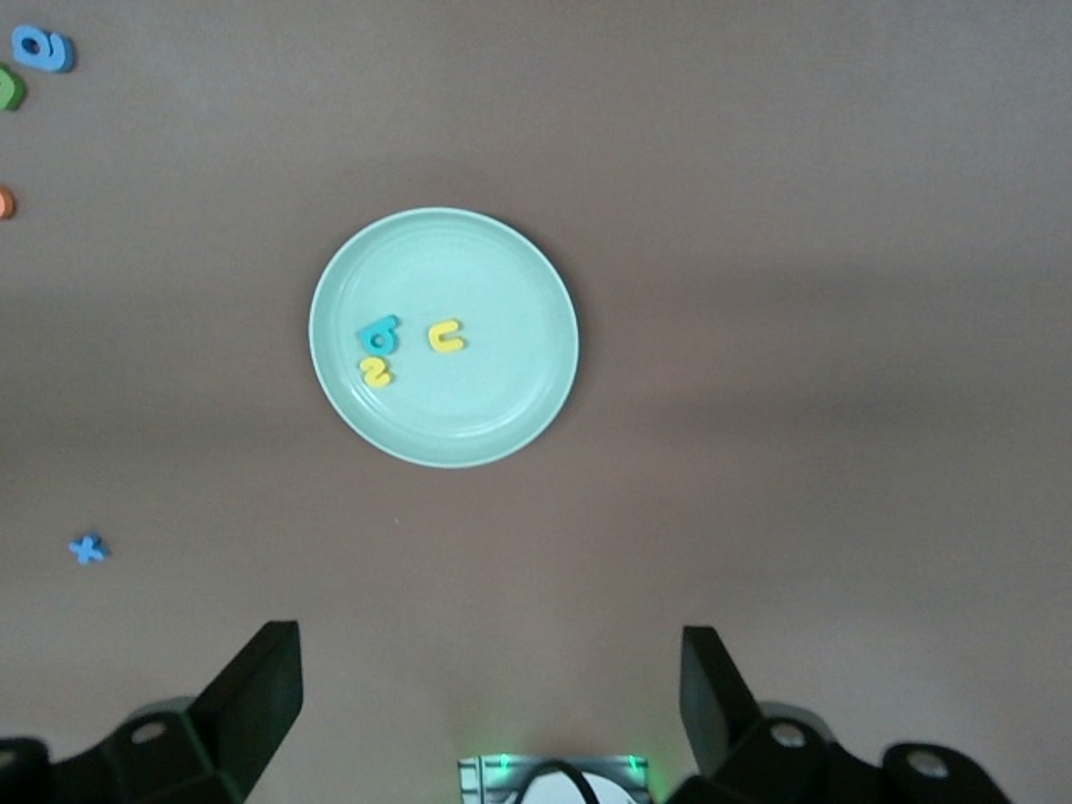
Find the depth of the round pale mint-green plate. In inches, please. Number only.
20.4
Please check if the round pale mint-green plate's width goes beyond 20 in.
nope
